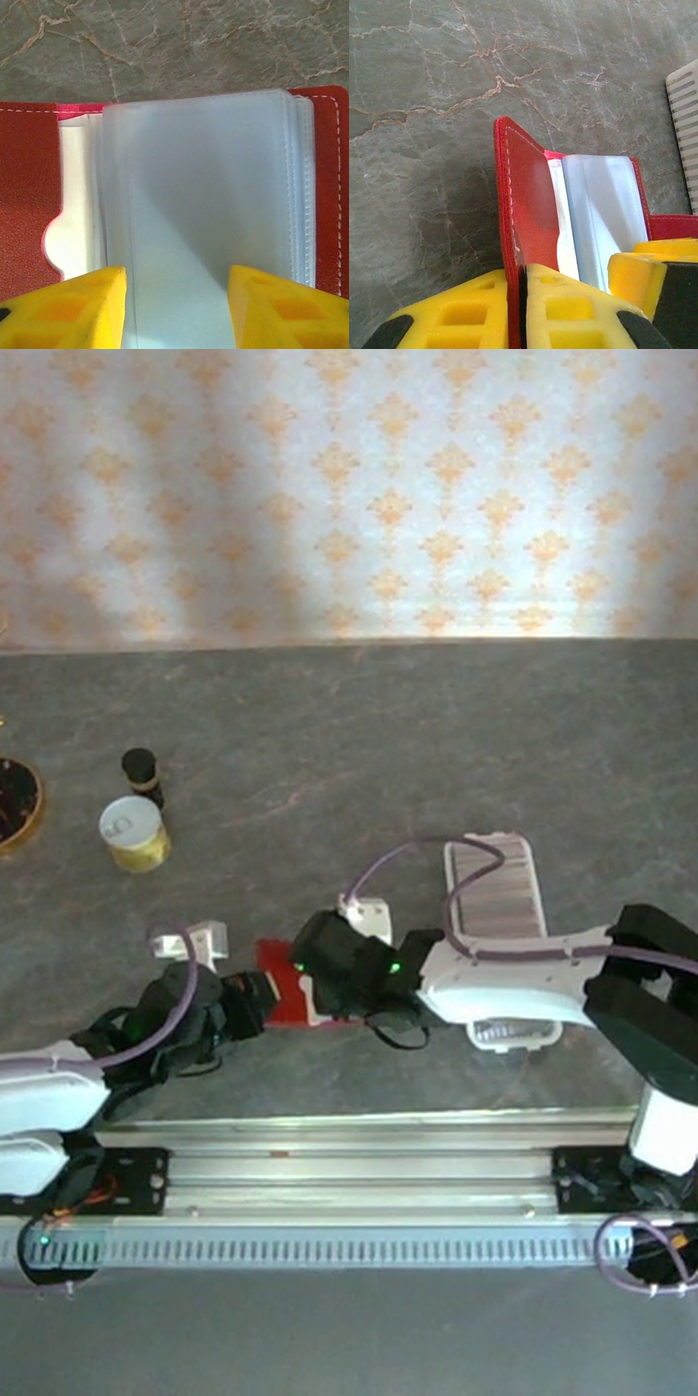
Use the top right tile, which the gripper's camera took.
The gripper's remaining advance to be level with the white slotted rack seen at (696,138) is 0.180 meters.
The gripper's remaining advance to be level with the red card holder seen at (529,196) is 0.023 meters.
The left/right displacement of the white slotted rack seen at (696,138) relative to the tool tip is 0.158 meters to the right.
